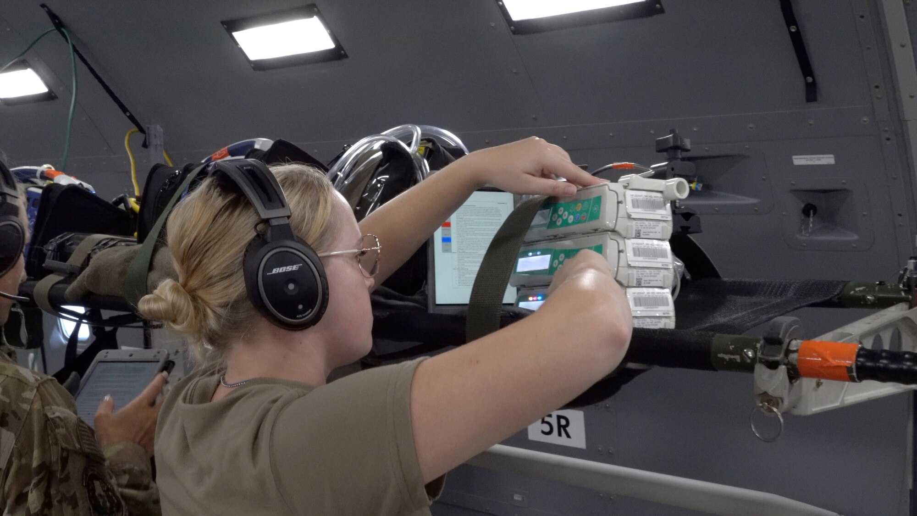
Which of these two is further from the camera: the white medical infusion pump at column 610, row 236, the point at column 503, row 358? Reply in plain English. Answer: Farther: the white medical infusion pump at column 610, row 236
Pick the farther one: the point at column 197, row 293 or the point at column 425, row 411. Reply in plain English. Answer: That would be the point at column 197, row 293.
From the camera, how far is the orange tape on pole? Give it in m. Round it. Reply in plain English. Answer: It's about 1.2 metres away.
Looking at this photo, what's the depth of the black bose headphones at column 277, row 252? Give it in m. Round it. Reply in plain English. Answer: I'd estimate 1.2 metres.
